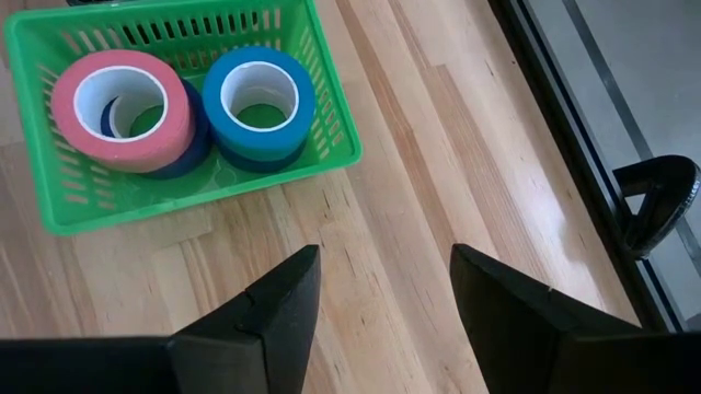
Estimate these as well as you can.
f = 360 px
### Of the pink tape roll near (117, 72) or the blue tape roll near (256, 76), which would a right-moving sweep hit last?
The blue tape roll.

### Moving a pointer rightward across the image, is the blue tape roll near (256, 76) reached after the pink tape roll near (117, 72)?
Yes.

